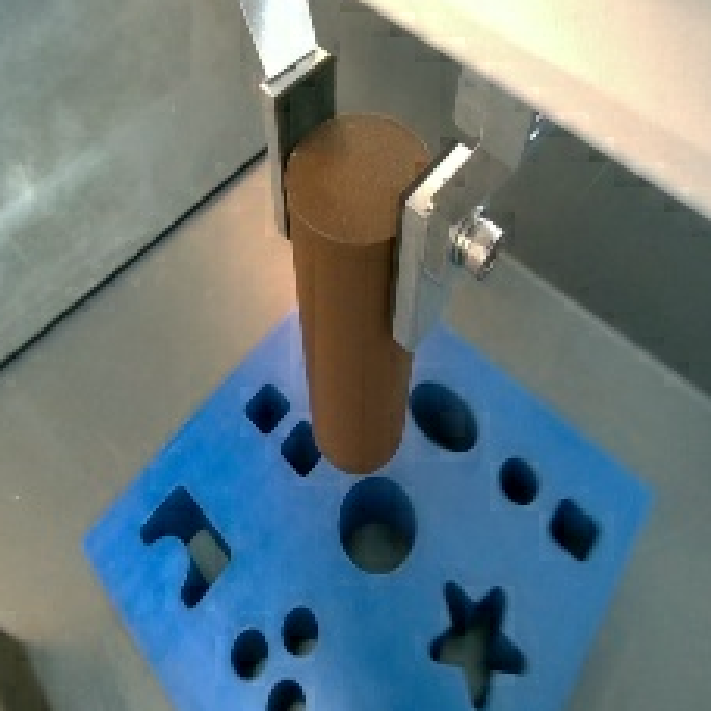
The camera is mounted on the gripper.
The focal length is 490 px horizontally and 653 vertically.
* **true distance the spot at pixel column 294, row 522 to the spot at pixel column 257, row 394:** 0.071 m
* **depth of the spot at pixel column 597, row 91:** 0.072 m
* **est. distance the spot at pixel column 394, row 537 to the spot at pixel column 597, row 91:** 0.258 m
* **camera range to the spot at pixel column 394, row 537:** 0.303 m
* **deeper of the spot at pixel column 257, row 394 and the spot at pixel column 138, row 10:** The spot at pixel column 138, row 10
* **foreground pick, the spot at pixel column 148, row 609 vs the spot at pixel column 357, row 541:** The spot at pixel column 148, row 609
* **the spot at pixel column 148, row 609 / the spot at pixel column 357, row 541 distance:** 0.123 m
